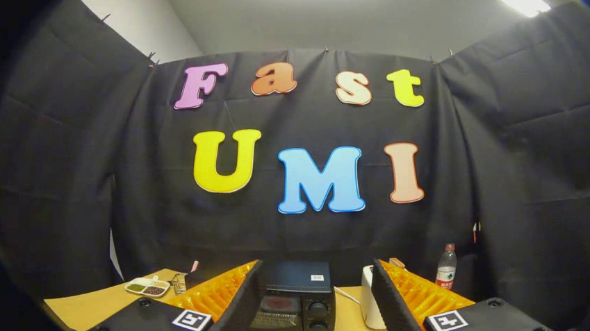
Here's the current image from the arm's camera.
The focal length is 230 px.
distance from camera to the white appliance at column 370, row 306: 43 centimeters.
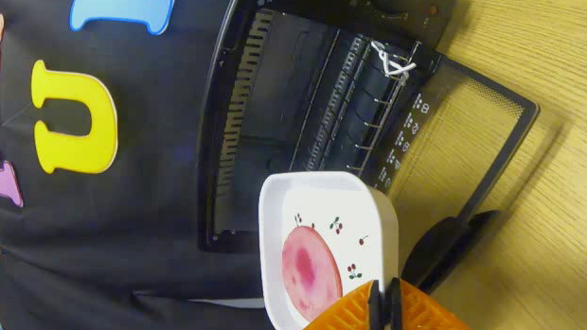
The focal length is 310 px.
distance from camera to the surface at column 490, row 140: 19 centimeters.
